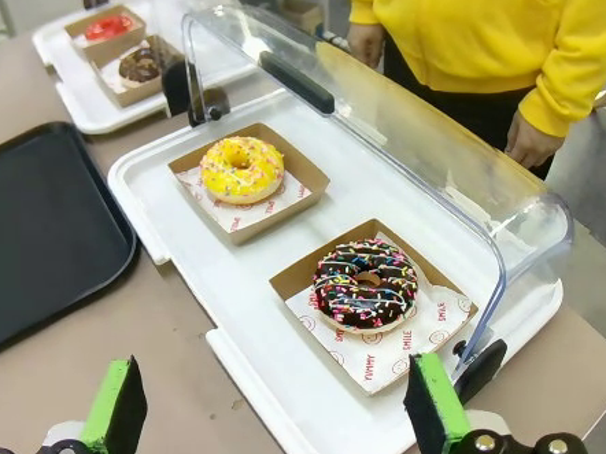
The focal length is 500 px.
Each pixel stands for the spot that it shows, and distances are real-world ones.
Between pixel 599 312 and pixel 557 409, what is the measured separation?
45.04 inches

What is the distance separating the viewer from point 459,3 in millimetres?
585

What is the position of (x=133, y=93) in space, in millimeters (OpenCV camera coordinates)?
(-251, -196, 694)

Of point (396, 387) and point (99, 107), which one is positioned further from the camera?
point (99, 107)

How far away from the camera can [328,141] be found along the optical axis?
60.8 centimetres

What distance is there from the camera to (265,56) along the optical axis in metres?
0.392

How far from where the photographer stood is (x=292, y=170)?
0.580 m

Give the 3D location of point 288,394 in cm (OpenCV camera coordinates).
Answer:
(-1.2, 14.2, 40.8)

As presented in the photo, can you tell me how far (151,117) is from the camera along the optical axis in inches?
27.96

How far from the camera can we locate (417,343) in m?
0.415

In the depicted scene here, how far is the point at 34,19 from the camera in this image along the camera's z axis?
2574mm

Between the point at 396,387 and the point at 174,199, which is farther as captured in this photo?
the point at 174,199

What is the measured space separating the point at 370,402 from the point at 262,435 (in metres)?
0.093

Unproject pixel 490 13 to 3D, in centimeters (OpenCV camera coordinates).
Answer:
(24.5, -27.7, 58.1)

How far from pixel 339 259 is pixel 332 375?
0.108m

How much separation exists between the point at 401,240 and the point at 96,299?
1.046ft

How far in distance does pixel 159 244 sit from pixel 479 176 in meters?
0.333

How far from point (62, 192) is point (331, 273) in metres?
0.374

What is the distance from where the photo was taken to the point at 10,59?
2.793 ft

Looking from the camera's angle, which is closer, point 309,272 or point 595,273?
point 309,272

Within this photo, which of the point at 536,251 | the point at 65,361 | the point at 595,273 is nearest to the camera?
the point at 536,251

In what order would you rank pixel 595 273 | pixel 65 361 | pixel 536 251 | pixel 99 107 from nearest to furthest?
1. pixel 536 251
2. pixel 65 361
3. pixel 99 107
4. pixel 595 273

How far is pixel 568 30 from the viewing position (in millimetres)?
543
